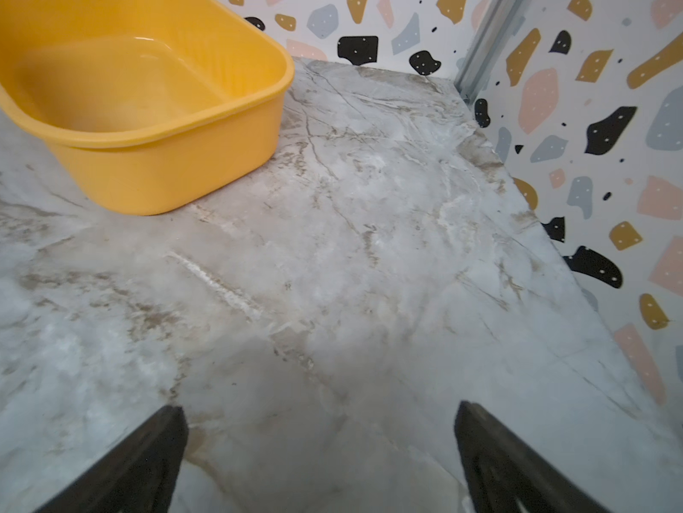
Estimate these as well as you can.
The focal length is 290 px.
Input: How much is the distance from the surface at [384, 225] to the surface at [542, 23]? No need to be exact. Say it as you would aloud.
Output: Thirty-two centimetres
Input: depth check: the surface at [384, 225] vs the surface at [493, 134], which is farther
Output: The surface at [493, 134]
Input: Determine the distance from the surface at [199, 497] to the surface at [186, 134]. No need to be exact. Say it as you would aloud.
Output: Sixteen centimetres
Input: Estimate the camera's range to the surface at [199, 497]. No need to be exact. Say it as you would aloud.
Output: Eleven centimetres
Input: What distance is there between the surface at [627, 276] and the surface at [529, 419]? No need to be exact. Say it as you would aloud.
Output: Eighteen centimetres
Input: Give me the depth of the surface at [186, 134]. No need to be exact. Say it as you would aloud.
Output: Fifteen centimetres
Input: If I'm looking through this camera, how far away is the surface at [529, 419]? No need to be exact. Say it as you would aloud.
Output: Sixteen centimetres
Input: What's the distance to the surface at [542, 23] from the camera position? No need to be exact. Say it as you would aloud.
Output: Thirty-four centimetres
